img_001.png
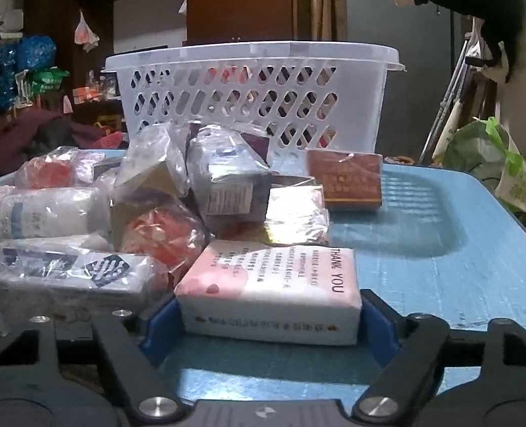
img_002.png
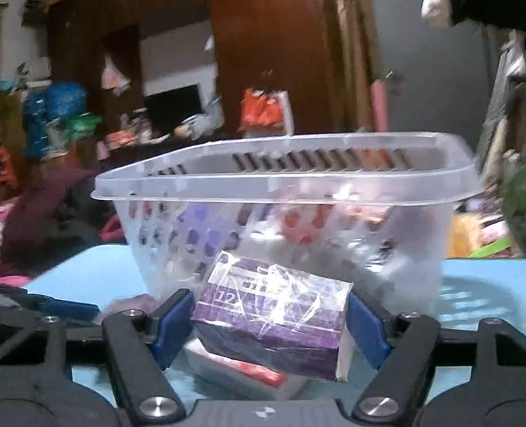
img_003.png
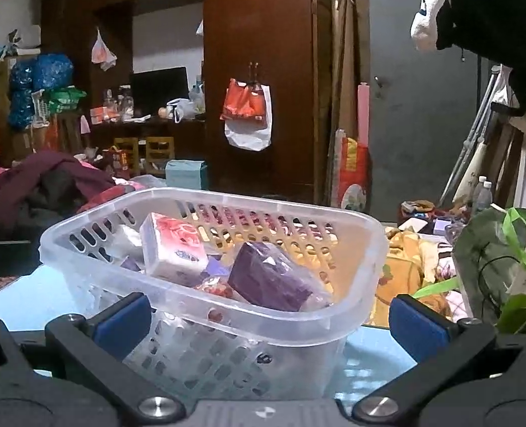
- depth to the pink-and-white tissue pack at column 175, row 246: 12.0 inches.
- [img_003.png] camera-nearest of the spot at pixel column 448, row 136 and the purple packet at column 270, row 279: The purple packet at column 270, row 279.
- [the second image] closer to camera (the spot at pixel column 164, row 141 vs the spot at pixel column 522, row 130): The spot at pixel column 522, row 130.
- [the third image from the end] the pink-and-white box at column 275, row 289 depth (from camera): 5.0 inches.
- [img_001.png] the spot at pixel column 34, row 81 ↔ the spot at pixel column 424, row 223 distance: 129.7 inches.
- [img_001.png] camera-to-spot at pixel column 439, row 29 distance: 86.7 inches.
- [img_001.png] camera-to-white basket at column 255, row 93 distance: 11.7 inches.
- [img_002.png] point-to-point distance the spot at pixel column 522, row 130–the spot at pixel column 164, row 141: 97.9 inches.
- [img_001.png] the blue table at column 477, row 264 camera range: 8.0 inches.
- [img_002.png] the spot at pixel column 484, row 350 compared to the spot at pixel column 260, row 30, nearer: The spot at pixel column 484, row 350.
